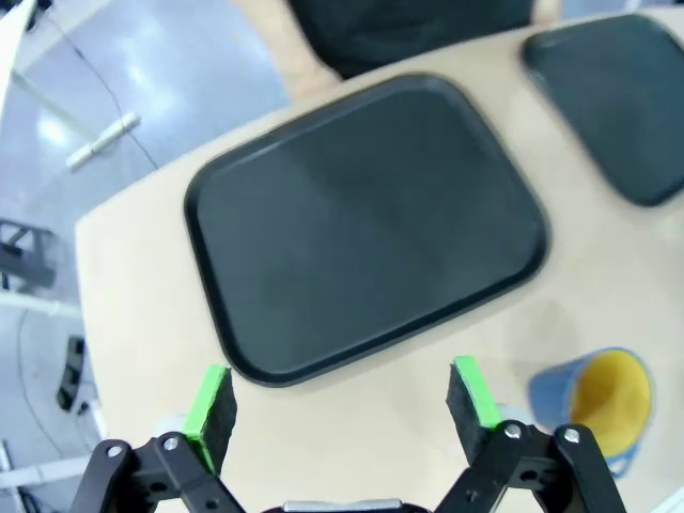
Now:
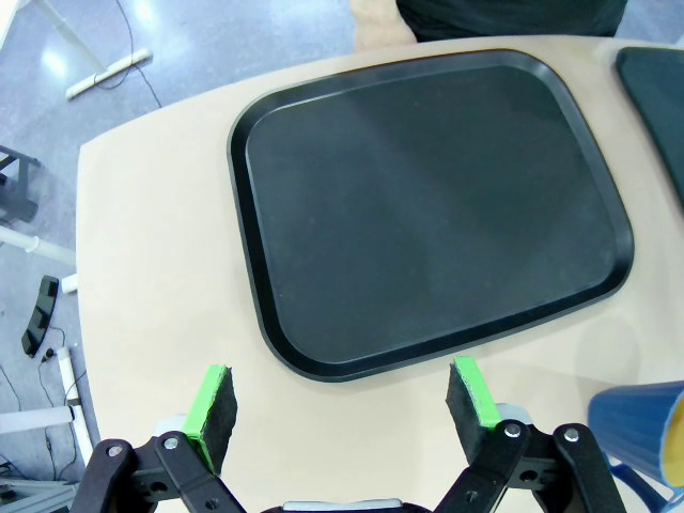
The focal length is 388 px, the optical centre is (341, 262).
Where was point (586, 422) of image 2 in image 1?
[525, 401]
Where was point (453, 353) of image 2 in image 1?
[385, 349]
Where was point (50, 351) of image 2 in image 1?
[84, 404]
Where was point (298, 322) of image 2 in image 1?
[253, 342]
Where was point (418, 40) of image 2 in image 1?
[343, 78]
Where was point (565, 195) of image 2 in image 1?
[475, 195]
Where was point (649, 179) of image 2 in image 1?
[569, 160]
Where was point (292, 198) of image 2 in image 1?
[238, 243]
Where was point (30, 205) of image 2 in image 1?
[48, 272]
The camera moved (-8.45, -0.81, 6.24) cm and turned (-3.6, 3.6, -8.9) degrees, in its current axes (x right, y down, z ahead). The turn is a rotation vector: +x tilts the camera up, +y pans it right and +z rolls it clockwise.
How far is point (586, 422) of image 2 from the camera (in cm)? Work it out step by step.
Match in image 1: (525, 401)
Lens distortion: too large to triangulate
Depth by eye ~ 27.0 cm
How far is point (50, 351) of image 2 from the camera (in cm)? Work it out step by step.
Match in image 1: (84, 404)
Lens distortion: too large to triangulate
Depth by eye ~ 118.4 cm
